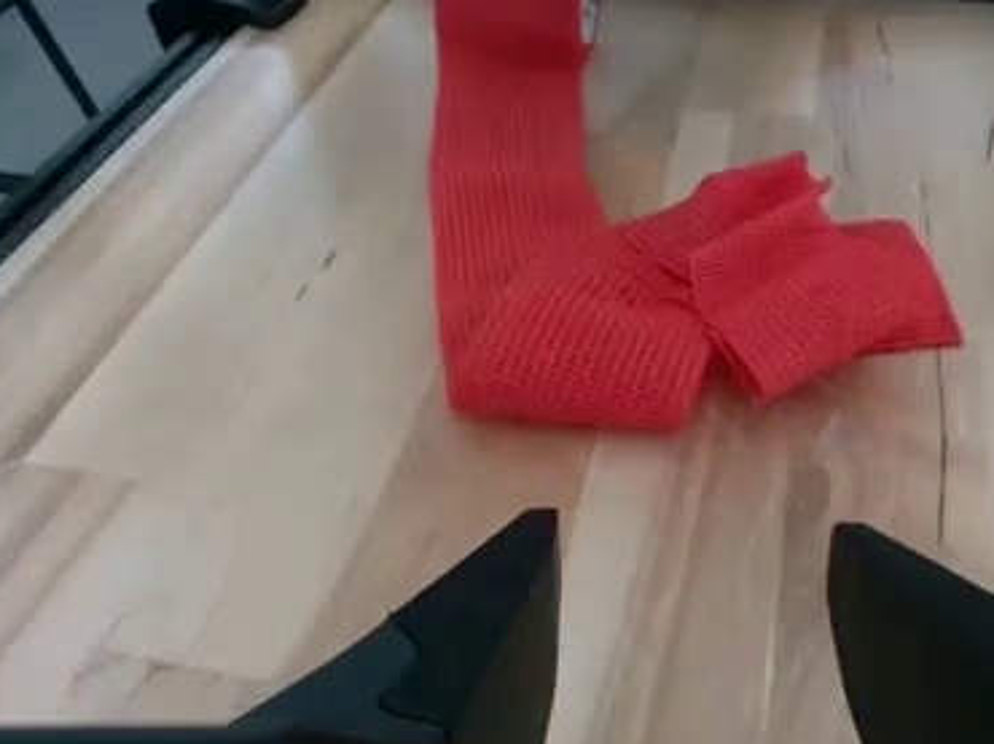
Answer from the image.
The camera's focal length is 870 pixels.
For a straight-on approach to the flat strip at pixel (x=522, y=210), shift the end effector 4 cm left and 2 cm up.
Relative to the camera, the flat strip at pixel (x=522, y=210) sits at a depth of 25 cm.
